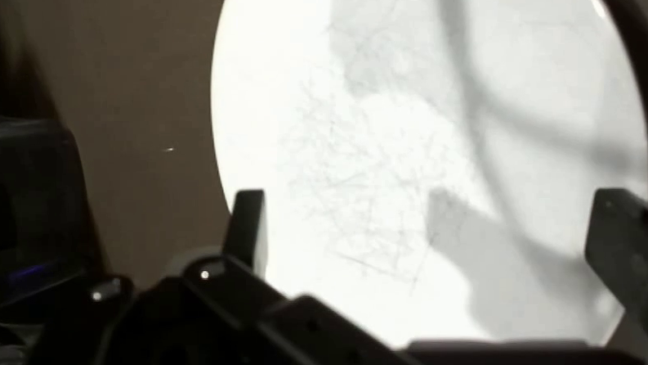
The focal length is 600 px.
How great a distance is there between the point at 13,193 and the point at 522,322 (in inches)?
17.22

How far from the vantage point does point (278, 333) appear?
0.297 feet

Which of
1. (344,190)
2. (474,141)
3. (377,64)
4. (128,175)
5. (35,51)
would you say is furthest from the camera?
(35,51)

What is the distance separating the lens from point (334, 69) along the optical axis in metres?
0.250

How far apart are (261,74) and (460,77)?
10.5 centimetres

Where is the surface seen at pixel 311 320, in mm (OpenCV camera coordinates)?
(-2, 21, 94)

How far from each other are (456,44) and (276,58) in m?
0.094

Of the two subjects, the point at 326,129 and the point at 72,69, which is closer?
the point at 326,129

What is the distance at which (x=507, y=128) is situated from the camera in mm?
195

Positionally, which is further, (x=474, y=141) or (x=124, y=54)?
(x=124, y=54)

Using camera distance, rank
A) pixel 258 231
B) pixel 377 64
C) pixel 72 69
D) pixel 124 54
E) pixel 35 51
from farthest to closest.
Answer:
pixel 35 51, pixel 72 69, pixel 124 54, pixel 377 64, pixel 258 231

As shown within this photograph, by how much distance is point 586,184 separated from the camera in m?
0.177

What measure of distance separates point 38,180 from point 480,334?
1.374 feet

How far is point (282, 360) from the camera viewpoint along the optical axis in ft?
0.290

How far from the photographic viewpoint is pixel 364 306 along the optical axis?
25.6cm

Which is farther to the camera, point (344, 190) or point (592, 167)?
point (344, 190)

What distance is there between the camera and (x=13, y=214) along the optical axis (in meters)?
0.500

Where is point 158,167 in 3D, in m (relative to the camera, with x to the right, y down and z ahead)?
(-0.113, -0.010, 0.408)

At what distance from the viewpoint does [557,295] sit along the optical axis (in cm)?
19.3

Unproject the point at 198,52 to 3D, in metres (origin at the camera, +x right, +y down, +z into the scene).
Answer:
(-0.071, -0.074, 0.339)

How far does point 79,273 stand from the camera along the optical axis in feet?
1.828

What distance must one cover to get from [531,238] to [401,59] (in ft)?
0.261

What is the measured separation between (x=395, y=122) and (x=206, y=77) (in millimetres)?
147
